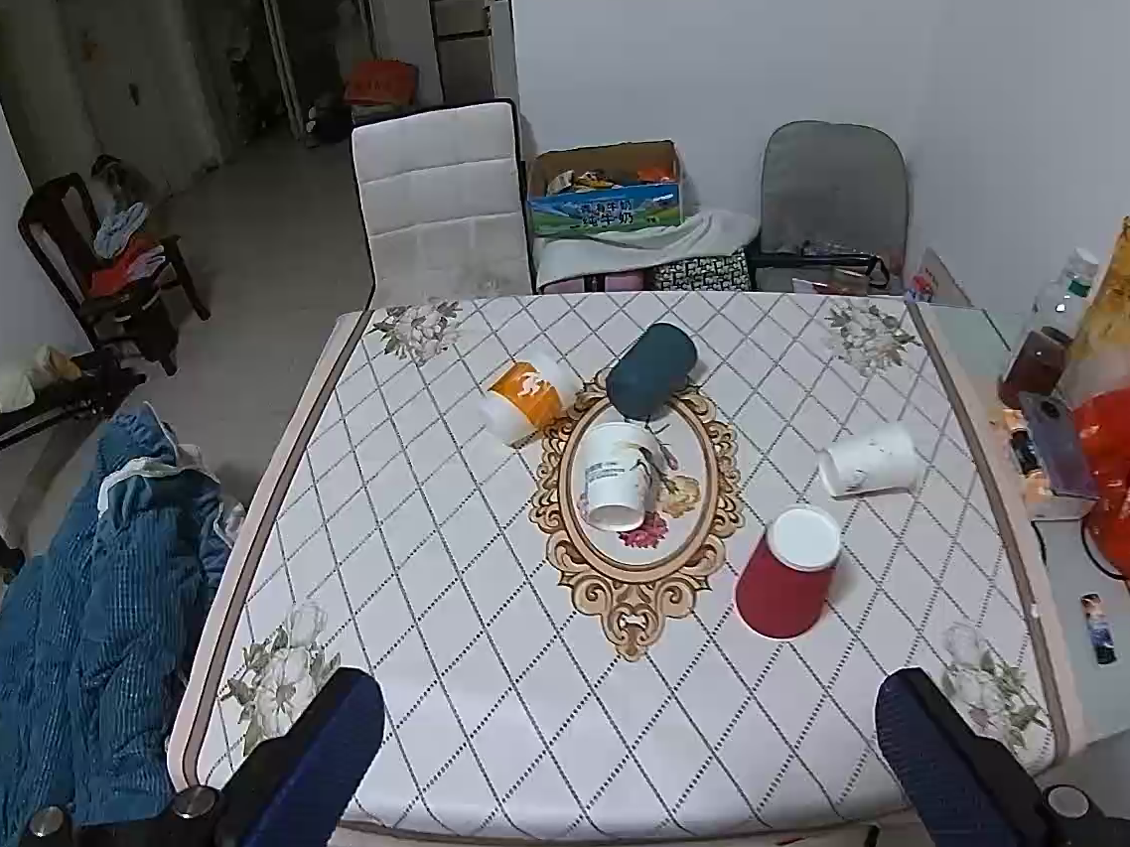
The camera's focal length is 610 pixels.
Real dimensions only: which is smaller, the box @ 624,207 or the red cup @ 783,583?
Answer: red cup
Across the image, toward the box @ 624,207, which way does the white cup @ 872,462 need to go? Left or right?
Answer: left
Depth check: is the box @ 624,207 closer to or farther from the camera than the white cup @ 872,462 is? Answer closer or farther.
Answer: farther
